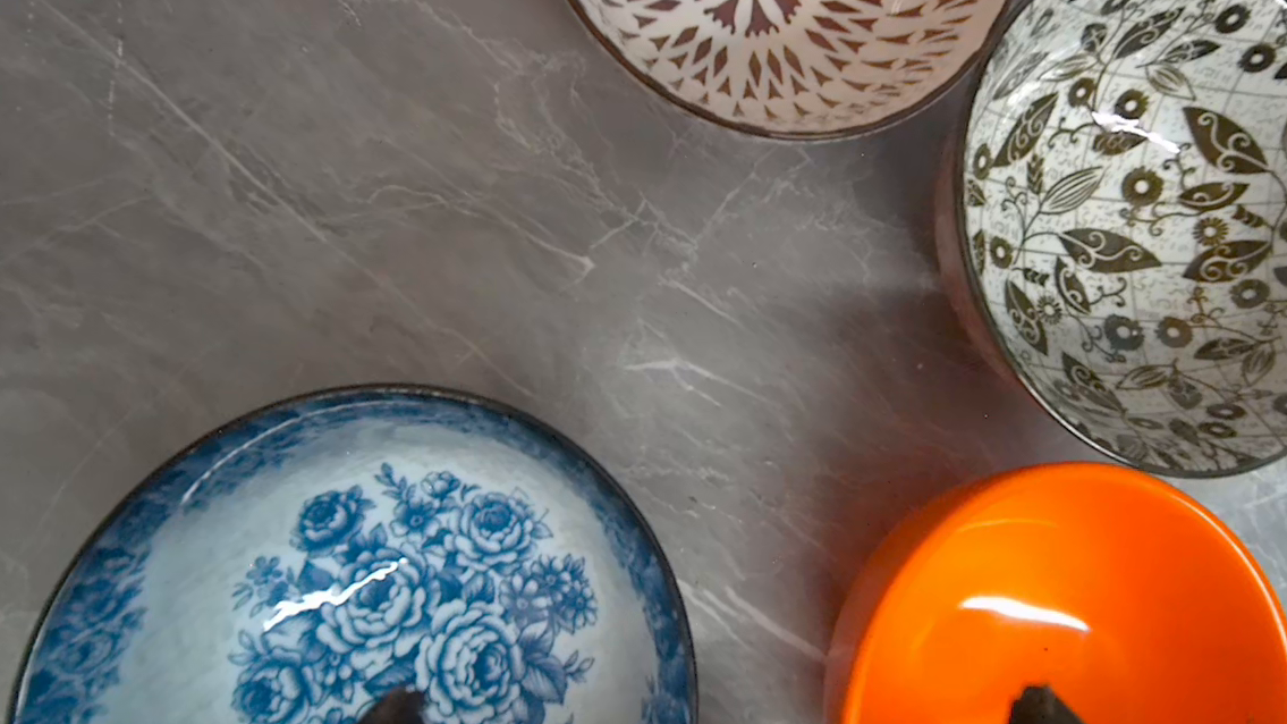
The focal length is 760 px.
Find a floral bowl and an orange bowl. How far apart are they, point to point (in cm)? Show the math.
Floral bowl: at (379, 541), depth ≈ 18.1 cm
Orange bowl: at (1067, 579), depth ≈ 19.0 cm
Gap in the image plane ≈ 16.8 cm
Depth gap = 19.0 - 18.1 = 0.9 cm
Distance = √(gap in the image plane² + depth gap²) = √(16.8² + 0.9²) = 16.8 cm
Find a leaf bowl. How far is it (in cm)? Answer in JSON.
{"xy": [1166, 238], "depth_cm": 22.4}
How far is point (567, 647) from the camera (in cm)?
18.4
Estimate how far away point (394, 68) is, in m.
0.202
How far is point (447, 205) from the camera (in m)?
0.202
